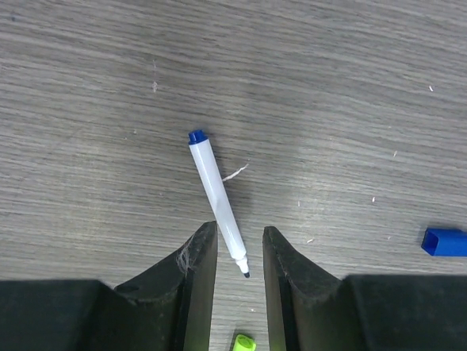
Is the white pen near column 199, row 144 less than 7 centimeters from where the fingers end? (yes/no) yes
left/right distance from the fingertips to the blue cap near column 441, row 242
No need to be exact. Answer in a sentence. Centering the tool tip on the blue cap near column 441, row 242 calls for a sideways translation of 12 centimeters right.
